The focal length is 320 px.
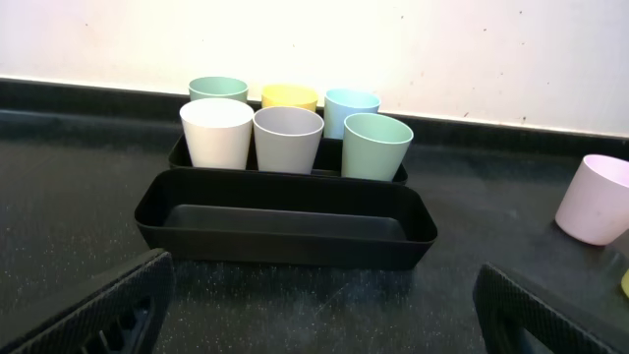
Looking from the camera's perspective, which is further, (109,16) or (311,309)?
(109,16)

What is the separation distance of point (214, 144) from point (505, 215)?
1.141ft

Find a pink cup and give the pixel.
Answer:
[598, 200]

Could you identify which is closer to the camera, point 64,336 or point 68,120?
point 64,336

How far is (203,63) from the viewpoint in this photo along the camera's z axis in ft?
1.449

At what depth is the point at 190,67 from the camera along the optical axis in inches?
17.48

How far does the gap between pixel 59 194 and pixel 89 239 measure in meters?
0.086

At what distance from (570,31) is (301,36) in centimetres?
37.5

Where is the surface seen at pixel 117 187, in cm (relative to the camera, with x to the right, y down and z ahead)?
(-21.0, 1.0, 35.0)

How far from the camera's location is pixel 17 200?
317 millimetres

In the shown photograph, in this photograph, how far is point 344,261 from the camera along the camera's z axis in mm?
281

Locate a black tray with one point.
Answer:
[285, 221]

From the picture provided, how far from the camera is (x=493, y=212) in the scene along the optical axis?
386 mm

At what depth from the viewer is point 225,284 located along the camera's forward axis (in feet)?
0.861

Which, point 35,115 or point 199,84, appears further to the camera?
point 35,115

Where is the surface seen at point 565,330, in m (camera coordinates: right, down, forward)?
(0.050, 0.030, 0.061)

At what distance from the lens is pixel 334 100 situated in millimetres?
421

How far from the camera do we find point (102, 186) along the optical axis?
0.349 meters

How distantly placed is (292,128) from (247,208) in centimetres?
10.5
